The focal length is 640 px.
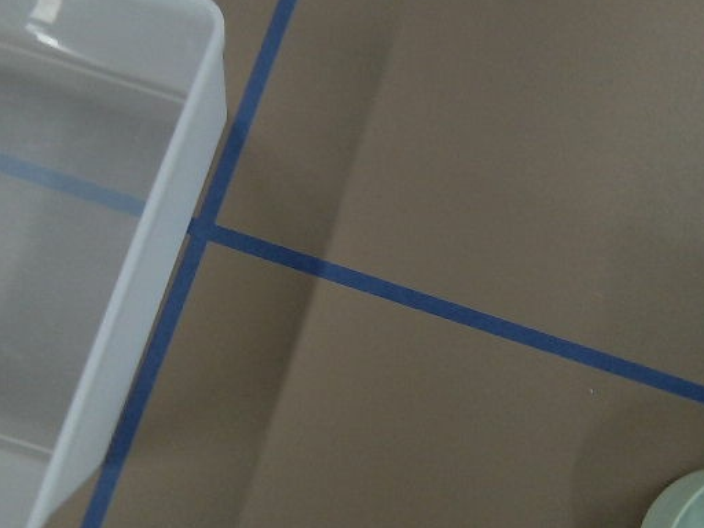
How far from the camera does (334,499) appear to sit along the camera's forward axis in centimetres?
32.2

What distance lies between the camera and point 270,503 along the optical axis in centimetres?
31.8

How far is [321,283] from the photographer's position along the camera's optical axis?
1.101 feet

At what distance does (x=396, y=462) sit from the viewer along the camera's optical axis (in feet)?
1.078

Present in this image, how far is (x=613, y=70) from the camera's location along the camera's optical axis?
375 millimetres

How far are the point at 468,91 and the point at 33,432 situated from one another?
0.947 feet

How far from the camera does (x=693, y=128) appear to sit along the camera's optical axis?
0.376m

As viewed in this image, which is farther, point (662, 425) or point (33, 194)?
point (662, 425)

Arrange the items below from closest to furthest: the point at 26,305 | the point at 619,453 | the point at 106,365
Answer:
the point at 106,365
the point at 26,305
the point at 619,453

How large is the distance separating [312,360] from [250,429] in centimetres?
4.6

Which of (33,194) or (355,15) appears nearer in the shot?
(33,194)

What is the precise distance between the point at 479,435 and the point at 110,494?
7.43 inches

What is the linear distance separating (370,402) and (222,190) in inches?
5.35

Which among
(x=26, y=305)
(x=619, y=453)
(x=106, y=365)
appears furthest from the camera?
(x=619, y=453)

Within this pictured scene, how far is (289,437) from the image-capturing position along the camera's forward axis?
1.060 ft

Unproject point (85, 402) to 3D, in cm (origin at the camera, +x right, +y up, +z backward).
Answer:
(-9.7, -5.1, -23.3)

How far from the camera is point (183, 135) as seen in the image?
25.0 cm

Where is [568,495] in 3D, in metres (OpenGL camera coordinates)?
(0.115, -0.123, -0.337)

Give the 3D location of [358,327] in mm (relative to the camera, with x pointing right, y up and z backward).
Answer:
(3, -34, -335)

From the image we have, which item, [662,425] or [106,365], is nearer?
[106,365]

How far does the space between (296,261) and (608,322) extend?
0.175 m

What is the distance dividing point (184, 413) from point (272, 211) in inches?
4.44

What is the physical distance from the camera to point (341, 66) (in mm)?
354
